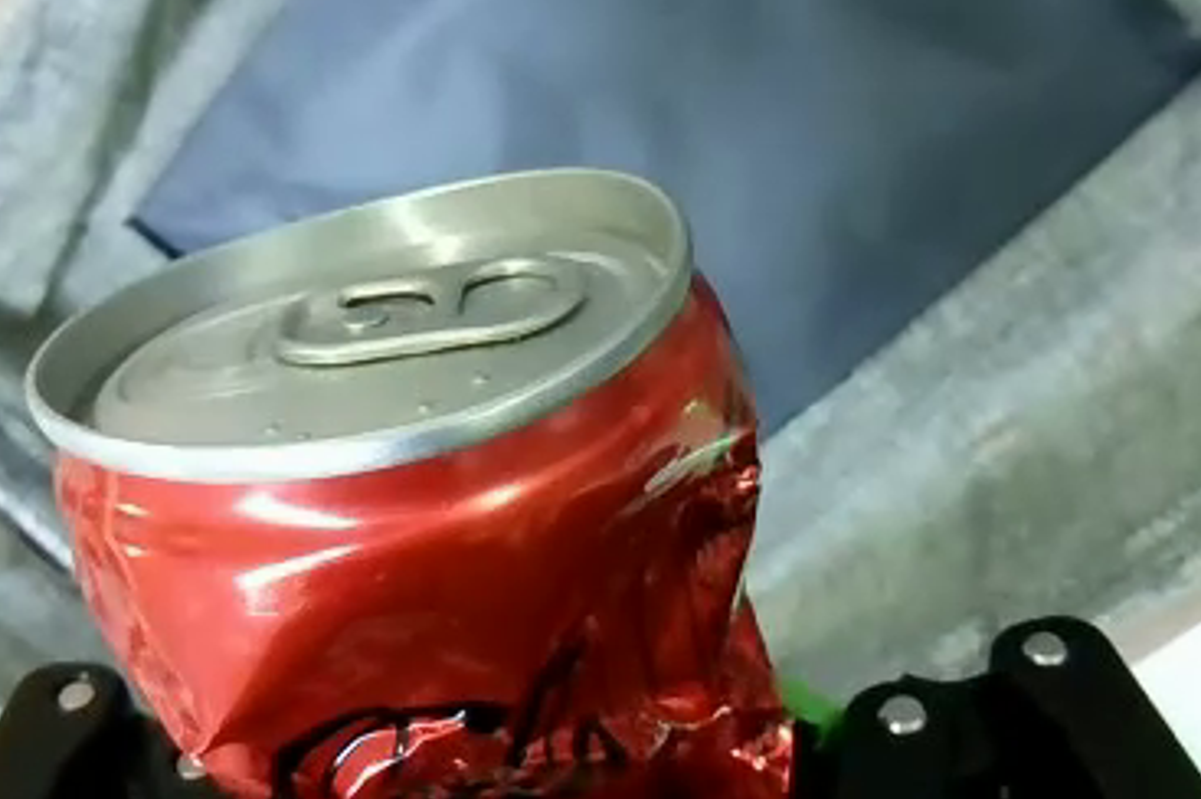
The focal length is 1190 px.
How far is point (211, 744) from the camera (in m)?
0.10
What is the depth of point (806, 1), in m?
0.23
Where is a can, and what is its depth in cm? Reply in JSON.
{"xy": [404, 479], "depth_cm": 9.8}
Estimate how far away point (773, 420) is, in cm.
28.4
